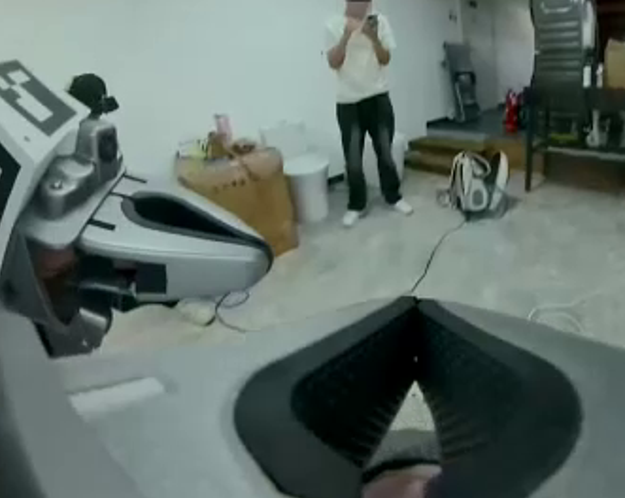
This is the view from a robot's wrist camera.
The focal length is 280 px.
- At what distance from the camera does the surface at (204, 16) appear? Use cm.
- 176.9cm
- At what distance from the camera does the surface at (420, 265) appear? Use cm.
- 153.5cm
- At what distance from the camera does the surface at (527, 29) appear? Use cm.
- 300.4cm
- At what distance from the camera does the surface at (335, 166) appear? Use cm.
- 279.3cm
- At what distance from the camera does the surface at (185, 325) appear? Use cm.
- 158.7cm
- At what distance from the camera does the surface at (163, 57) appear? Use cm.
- 180.9cm
